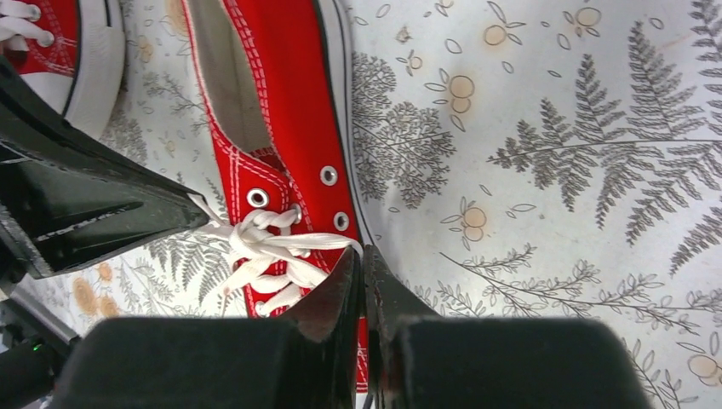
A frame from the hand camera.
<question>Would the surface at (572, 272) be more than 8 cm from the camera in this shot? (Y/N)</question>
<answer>Y</answer>
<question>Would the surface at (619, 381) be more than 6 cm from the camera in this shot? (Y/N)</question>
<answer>N</answer>
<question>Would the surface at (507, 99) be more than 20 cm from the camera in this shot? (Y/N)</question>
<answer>N</answer>
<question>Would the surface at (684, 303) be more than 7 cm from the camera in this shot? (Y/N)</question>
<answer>Y</answer>
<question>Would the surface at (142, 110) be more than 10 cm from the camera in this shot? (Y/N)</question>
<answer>Y</answer>
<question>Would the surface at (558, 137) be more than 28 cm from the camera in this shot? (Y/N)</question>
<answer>N</answer>
